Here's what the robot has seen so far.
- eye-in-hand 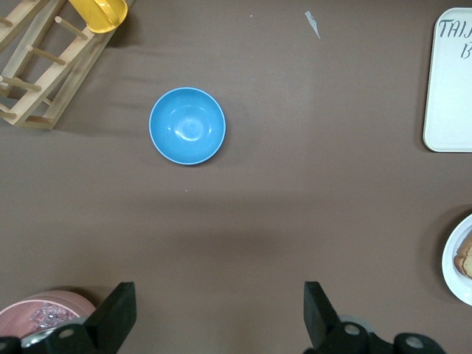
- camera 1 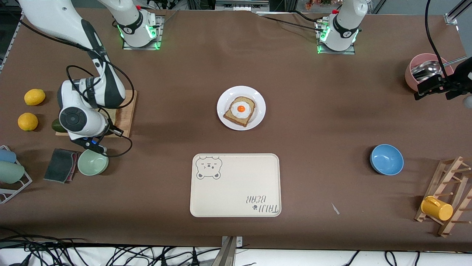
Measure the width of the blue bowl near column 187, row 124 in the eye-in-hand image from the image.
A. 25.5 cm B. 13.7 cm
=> B. 13.7 cm
